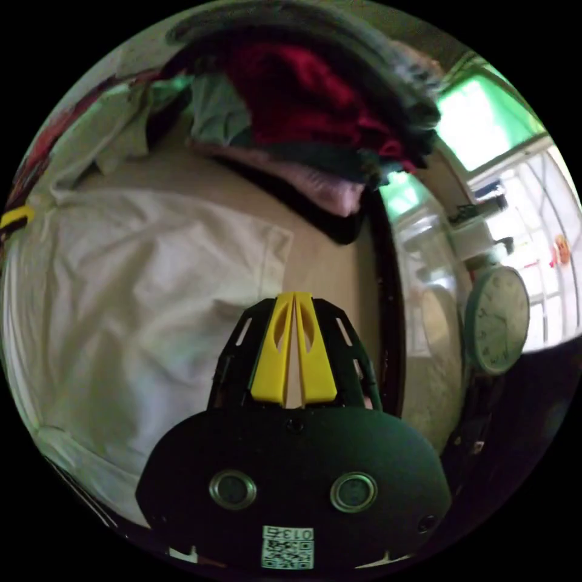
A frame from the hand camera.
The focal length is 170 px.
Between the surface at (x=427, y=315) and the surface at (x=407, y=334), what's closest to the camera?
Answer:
Between the surface at (x=407, y=334) and the surface at (x=427, y=315), the nearer to the camera turns out to be the surface at (x=407, y=334).
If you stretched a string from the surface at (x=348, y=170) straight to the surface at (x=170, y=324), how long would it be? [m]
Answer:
In the real scene, the surface at (x=348, y=170) and the surface at (x=170, y=324) are separated by 0.294 meters, point to point.
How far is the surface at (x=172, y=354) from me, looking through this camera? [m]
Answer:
The range from the camera to the surface at (x=172, y=354) is 0.141 meters.
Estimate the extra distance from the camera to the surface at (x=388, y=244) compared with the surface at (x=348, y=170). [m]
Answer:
The camera's distance to the surface at (x=388, y=244) is greater than its distance to the surface at (x=348, y=170) by 0.050 meters.
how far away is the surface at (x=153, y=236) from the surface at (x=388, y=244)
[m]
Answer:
The 3D distance between the surface at (x=388, y=244) and the surface at (x=153, y=236) comes to 0.333 meters.
